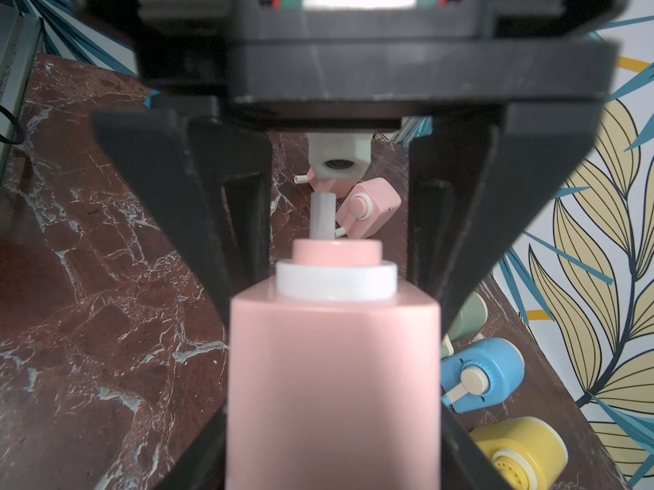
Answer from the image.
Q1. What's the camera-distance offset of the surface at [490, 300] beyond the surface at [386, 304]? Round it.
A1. 0.45 m

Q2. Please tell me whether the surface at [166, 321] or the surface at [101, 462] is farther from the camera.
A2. the surface at [166, 321]

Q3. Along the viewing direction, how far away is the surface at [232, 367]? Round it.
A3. 0.07 m

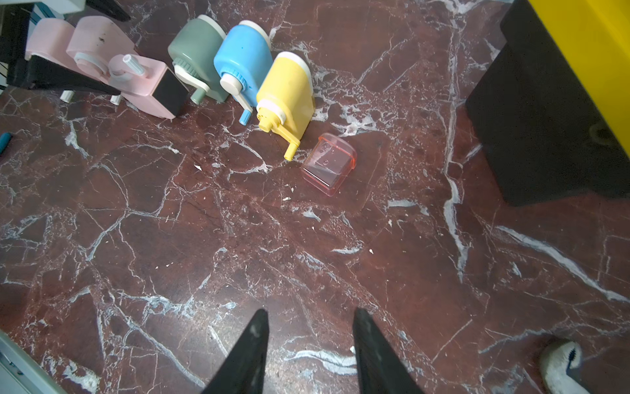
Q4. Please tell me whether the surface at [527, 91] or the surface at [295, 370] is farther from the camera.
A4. the surface at [295, 370]

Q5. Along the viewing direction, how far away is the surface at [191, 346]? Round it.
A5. 0.26 m

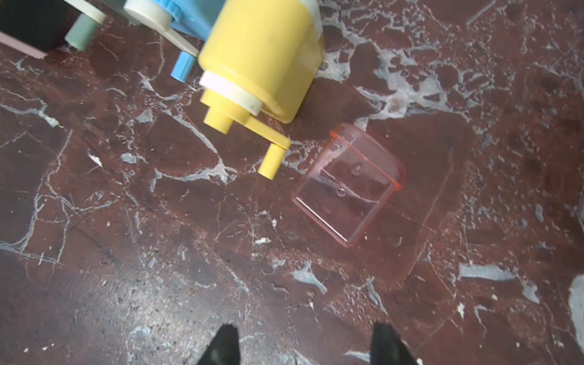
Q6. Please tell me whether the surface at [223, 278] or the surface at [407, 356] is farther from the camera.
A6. the surface at [223, 278]

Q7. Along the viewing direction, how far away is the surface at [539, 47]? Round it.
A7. 0.22 m

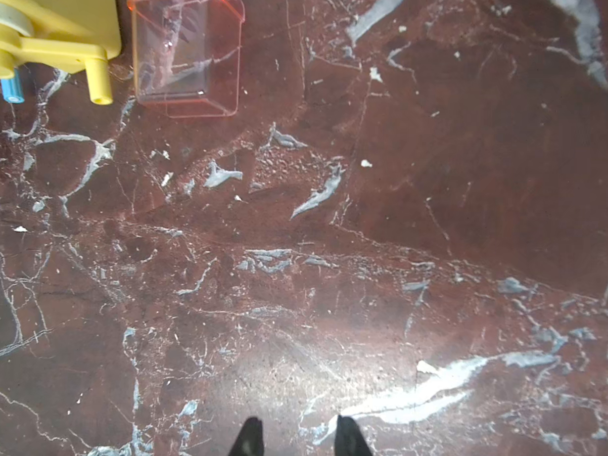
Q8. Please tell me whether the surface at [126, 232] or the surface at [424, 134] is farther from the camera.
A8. the surface at [126, 232]

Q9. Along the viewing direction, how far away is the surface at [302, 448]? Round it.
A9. 0.19 m

